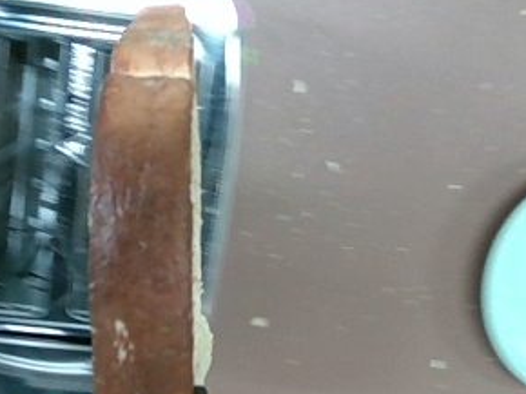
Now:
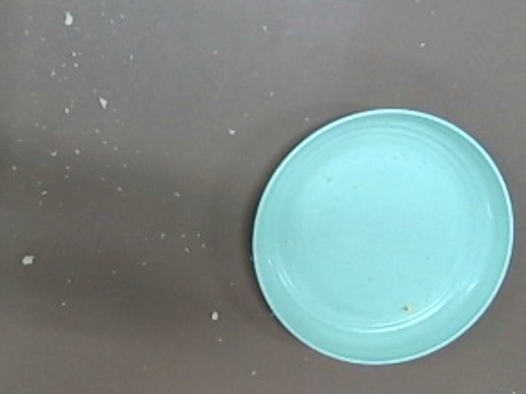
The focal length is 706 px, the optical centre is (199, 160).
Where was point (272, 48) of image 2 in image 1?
[492, 104]
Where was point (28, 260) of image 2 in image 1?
[258, 322]
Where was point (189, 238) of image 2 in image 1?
[413, 291]
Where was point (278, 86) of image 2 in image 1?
[497, 140]
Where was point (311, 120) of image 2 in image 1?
out of view
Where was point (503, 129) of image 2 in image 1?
out of view
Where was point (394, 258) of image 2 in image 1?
out of view
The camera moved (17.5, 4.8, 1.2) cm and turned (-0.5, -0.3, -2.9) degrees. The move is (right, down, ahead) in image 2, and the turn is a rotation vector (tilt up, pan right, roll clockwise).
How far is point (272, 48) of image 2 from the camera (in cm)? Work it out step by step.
Match in image 1: (492, 104)
Lens distortion: small
Without the rotation = (492, 104) rotated by (0.5, 0.3, 2.9) degrees = (499, 113)
Disparity in x = 499 - 272 = 227 px
Pixels from centre = 499 - 199 = 300 px
Depth = (focal length × move right - pixels from centre × move ahead) / disparity = (706 × 17.5 - 300 × 1.2) / 227 = (12355 - 360) / 227 = 11995 / 227 = 52.8 cm
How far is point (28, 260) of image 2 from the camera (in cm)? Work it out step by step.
Match in image 1: (258, 322)
Lens distortion: small
Without the rotation = (258, 322) rotated by (0.5, 0.3, 2.9) degrees = (253, 318)
Disparity in x = 253 - 28 = 225 px
Pixels from centre = 253 - 199 = 54 px
Depth = (focal length × move right - pixels from centre × move ahead) / disparity = (706 × 17.5 - 54 × 1.2) / 225 = (12355 - 64.8) / 225 = 12290.2 / 225 = 54.6 cm
